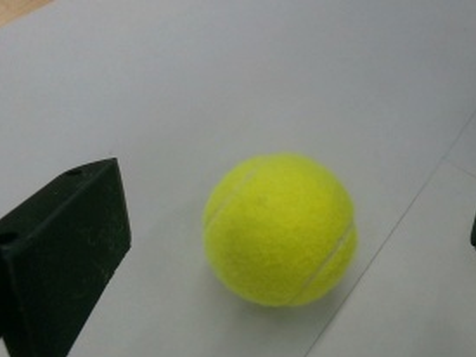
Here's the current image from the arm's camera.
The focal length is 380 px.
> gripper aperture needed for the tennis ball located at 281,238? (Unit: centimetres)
approx. 6.0 cm
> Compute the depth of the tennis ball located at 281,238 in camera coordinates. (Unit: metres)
approx. 0.135 m
